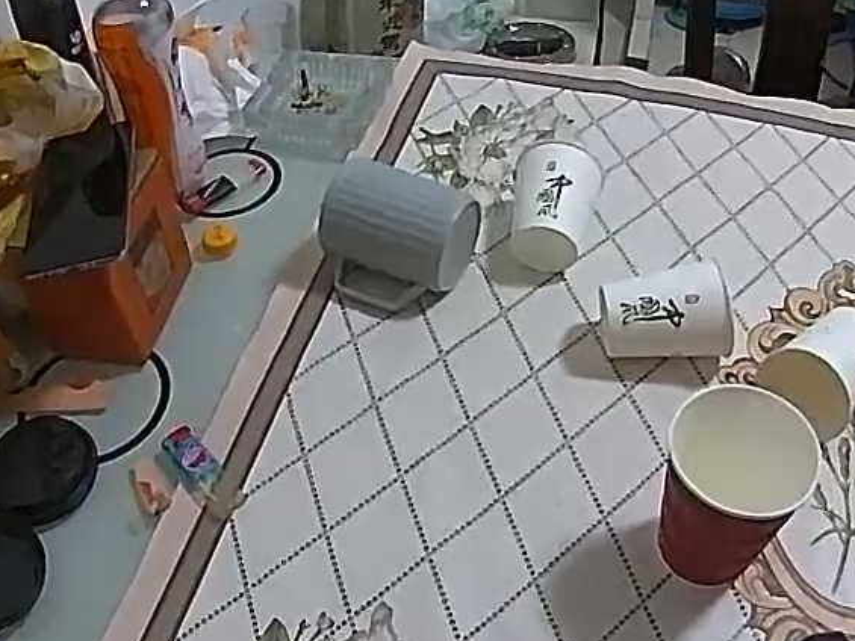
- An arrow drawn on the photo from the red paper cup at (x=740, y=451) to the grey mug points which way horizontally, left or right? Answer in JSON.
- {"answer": "left"}
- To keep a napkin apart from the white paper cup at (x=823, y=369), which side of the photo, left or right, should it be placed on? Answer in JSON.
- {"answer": "left"}
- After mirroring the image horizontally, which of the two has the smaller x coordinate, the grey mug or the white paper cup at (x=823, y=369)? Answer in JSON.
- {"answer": "the white paper cup"}
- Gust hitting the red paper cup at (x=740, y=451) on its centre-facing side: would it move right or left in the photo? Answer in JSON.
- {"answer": "right"}
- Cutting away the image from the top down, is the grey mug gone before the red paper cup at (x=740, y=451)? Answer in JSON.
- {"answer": "yes"}
